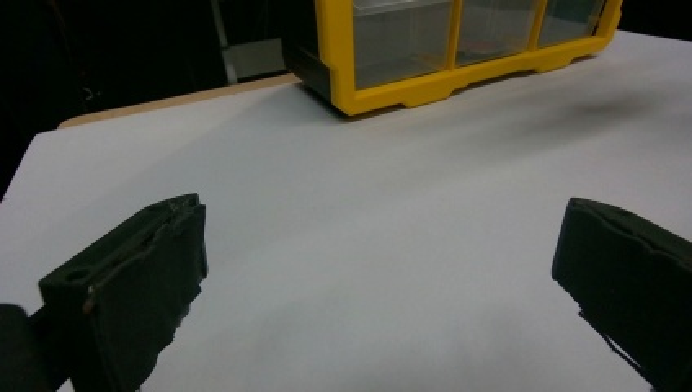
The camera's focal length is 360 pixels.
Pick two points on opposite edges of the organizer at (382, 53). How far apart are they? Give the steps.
Actual size ~ 36.4 cm
Opposite edges: (284, 57), (581, 57)
Size in pixels = 581 - 284 = 297 px
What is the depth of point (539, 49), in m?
0.413
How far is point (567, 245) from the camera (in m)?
0.086
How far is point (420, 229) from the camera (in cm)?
21.4
